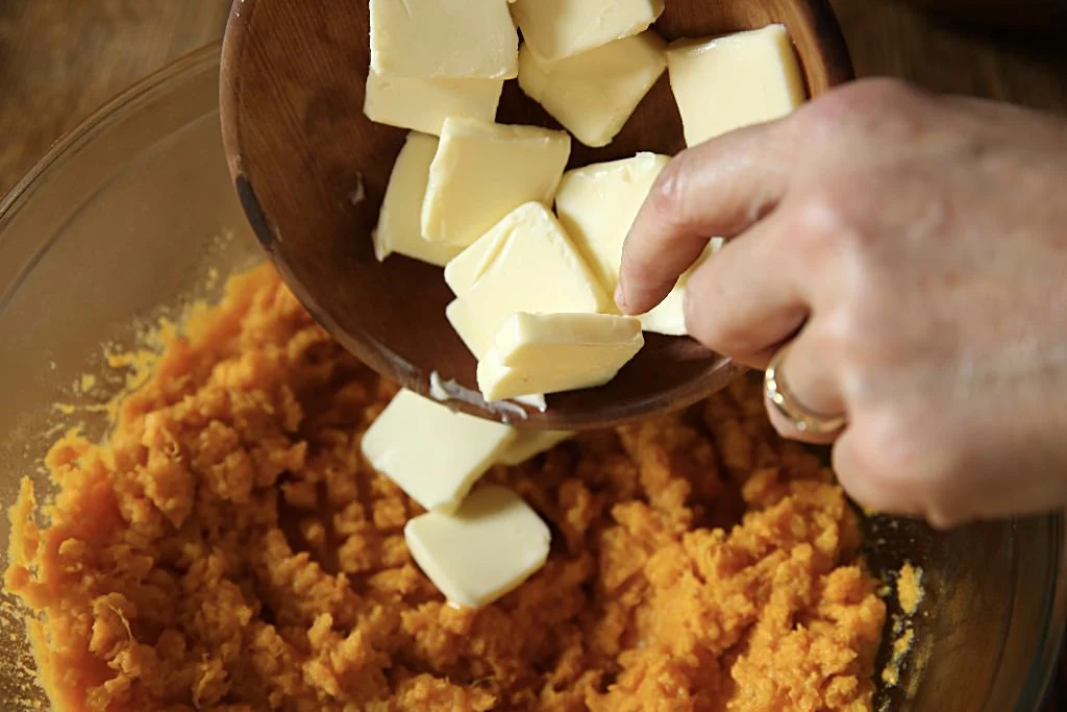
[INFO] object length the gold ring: 1.8 cm
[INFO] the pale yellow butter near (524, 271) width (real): 4.0 cm
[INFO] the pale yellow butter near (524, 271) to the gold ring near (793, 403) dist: 12.7 cm
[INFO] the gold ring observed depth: 31.5 cm
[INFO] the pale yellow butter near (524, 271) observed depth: 42.4 cm
